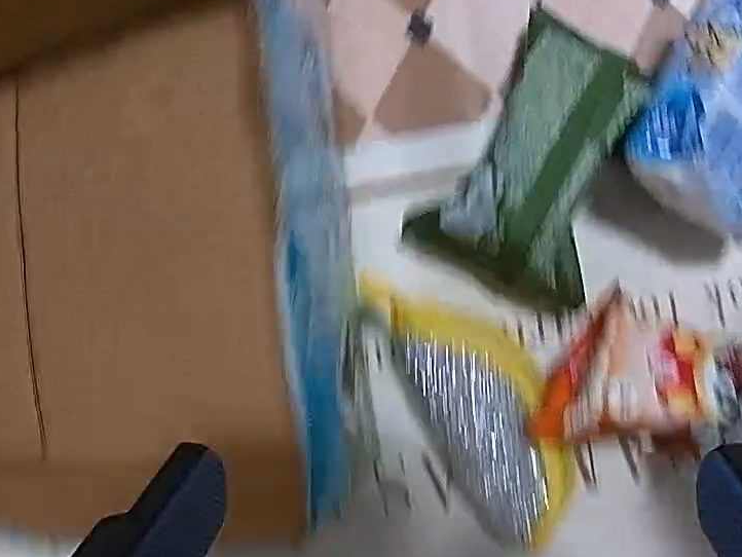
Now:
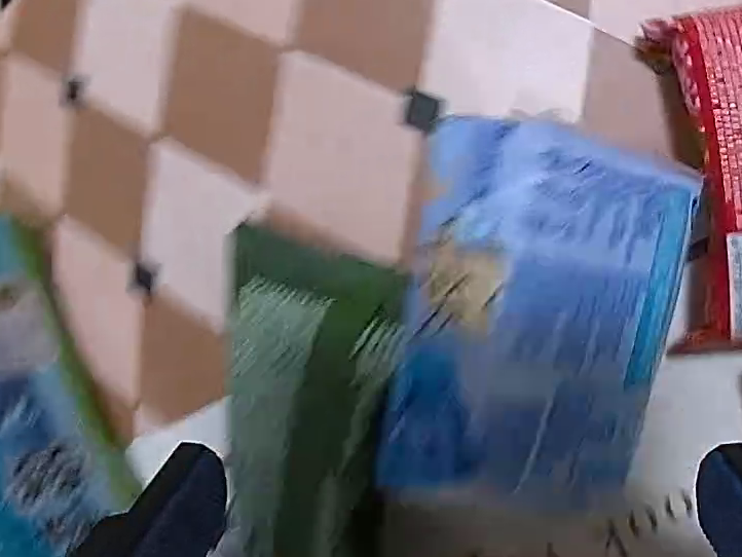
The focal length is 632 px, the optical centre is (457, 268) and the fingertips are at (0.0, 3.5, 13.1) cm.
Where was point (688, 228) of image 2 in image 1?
out of view
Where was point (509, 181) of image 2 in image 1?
out of view
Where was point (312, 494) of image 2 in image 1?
[572, 157]
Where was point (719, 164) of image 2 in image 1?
out of view
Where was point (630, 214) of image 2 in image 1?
out of view
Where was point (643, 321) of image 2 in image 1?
out of view
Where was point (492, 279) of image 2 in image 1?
[736, 46]
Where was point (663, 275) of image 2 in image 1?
out of view
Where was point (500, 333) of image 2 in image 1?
[733, 73]
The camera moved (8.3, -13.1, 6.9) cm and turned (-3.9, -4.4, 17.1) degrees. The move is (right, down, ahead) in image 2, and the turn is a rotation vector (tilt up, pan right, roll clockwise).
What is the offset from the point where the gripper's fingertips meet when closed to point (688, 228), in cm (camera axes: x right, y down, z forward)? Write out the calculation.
In image 1: out of view, so can't triangulate
Depth by eye ≈ 15.1 cm
Right of the camera ≈ 5.8 cm
Down from the camera ≈ -1.0 cm
From the fingertips = (right, down, depth) − fingertips = (5.8, -1.0, 15.1) − (0.0, 3.5, 13.1) = (5.8, -4.5, 2.0) cm
Between the fingers? no
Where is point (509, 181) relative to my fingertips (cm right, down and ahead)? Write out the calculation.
In image 1: out of view, so can't triangulate
Depth by eye ≈ 13.0 cm
Right of the camera = (x − centre x) × depth ÷ focal length = (509 − 457) × 13.0 ÷ 632 = 1.1 cm
Down from the camera = (y − centre y) × depth ÷ focal length = (181 − 268) × 13.0 ÷ 632 = -1.8 cm
From the fingertips = (right, down, depth) − fingertips = (1.1, -1.8, 13.0) − (0.0, 3.5, 13.1) = (1.1, -5.3, -0.1) cm
Between the fingers? no
